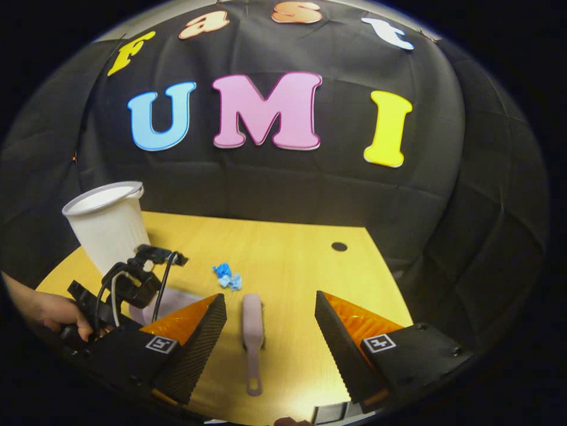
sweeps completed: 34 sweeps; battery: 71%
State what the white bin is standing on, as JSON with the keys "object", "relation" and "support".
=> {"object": "white bin", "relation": "on", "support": "wooden table"}
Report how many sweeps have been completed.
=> 34 sweeps
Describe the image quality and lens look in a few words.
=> Fairly clear, fisheye view with dark corners.
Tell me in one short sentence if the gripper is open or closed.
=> The gripper is open.
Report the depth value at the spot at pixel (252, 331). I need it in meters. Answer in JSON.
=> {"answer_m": 0.264}
